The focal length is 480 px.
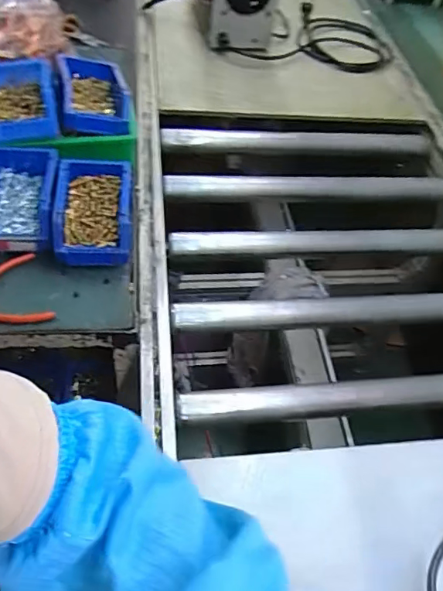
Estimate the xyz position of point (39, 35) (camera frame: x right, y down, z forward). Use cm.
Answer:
(-38.2, -54.3, 104.5)

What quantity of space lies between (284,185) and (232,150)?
157 millimetres

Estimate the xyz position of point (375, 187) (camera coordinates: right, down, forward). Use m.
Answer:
(0.313, -0.219, 0.984)

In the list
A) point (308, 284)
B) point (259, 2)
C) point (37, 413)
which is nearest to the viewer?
point (37, 413)

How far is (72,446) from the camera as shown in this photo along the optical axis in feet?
0.918

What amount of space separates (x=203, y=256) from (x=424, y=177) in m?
0.513

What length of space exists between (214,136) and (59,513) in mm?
886

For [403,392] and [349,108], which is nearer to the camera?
[403,392]

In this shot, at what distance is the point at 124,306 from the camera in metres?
0.672

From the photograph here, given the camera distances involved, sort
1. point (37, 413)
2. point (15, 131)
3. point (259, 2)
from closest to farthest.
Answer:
point (37, 413) < point (15, 131) < point (259, 2)

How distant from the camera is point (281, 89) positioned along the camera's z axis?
1097 mm

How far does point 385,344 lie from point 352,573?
1.125 m

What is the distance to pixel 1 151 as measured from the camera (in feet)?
2.460

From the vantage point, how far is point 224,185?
0.936 metres

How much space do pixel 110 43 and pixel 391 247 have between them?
32.02 inches

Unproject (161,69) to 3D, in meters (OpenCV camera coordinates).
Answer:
(-0.140, -0.528, 1.155)

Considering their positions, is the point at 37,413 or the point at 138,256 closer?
the point at 37,413

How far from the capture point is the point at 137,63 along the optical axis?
113.8 centimetres

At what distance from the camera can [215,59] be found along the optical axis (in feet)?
3.957

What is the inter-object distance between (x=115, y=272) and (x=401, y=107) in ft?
2.581

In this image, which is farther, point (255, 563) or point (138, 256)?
point (138, 256)

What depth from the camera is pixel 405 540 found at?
0.535 metres

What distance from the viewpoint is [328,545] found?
1.730ft
